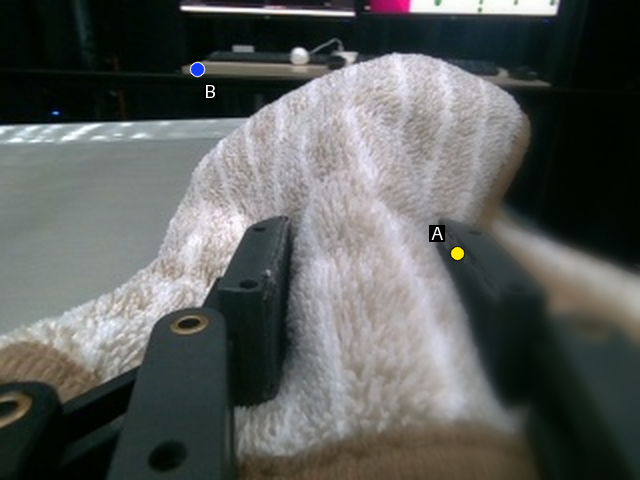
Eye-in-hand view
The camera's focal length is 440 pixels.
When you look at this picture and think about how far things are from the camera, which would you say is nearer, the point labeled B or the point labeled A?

the point labeled A

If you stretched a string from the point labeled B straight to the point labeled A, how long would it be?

127.0 centimetres

